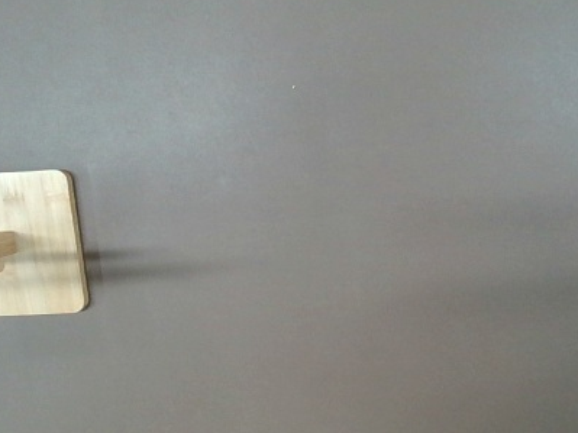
Question: If you stretched a string from the point at (426, 312) straight to the point at (91, 394), how long would it be (centimeters)? Answer in a sentence.
Answer: I'd say 40.4 centimetres.

Question: Depth reading at the point at (355, 281) (centimeters)? Tell me briefly.
Answer: About 62.3 centimetres.

Question: Between the point at (355, 281) and the point at (152, 151), what's the distance (centimeters)? Tell me briefly.
Answer: roughly 26.3 centimetres

